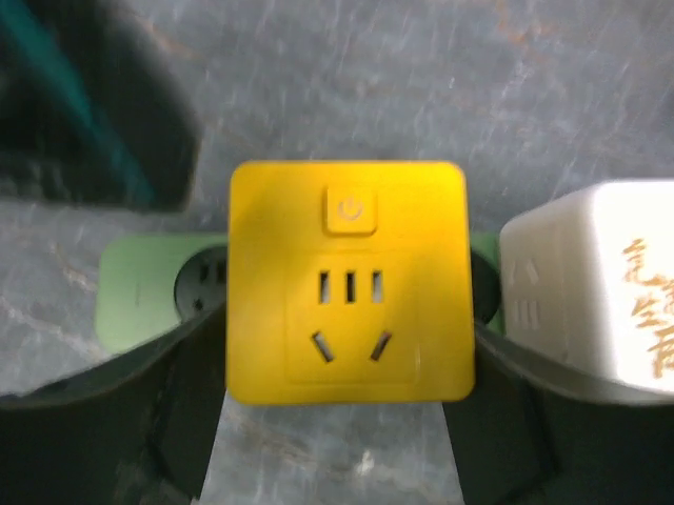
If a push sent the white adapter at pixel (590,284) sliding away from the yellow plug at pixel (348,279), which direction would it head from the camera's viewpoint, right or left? right
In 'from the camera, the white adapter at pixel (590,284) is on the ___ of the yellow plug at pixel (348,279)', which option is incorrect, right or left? left
